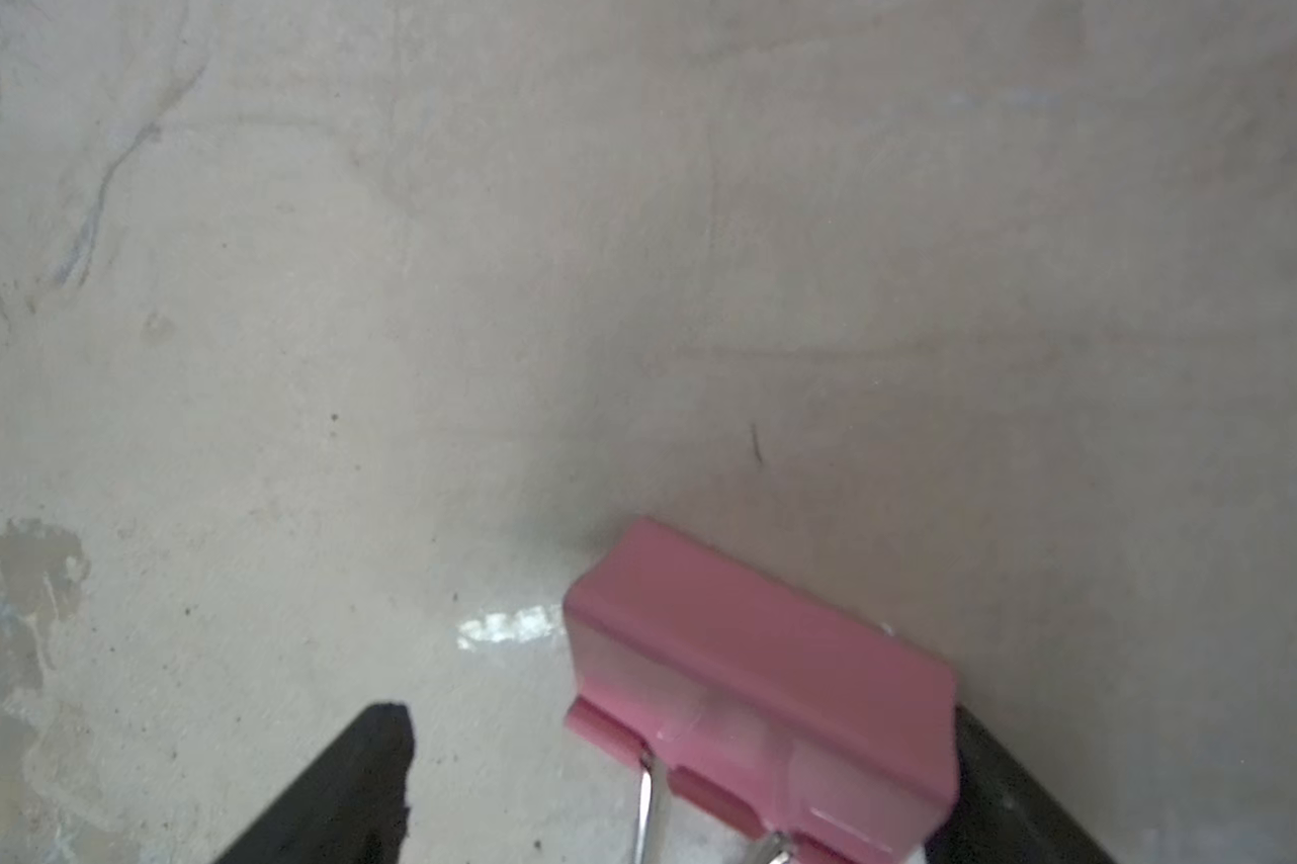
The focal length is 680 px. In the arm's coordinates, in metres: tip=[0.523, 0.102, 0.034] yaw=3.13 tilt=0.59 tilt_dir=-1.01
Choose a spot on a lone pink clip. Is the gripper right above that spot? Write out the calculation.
Lone pink clip: at (764, 687)
Going straight down, the gripper lands at: (678, 738)
Error right in the picture ≈ 0.014 m
Error up in the picture ≈ 0.011 m
Picture right, in the arm's axes = (cos(yaw), sin(yaw)) = (cos(3.13), sin(3.13)) = (-1.000, 0.012)
Picture up, in the arm's axes = (-sin(yaw), cos(yaw)) = (-0.012, -1.000)
Move = error right * picture right + error up * picture up = 0.014 * (-1.000, 0.012) + 0.011 * (-0.012, -1.000) = (-0.014, -0.011) m
New position = tip + move = (0.523, 0.102) + (-0.014, -0.011) = (0.509, 0.091) m
Distance to move = sqrt((-0.014)^2 + (-0.011)^2) = 0.018 m
Lined up (within 0.02 m)? 0.018 < 0.02, so yes
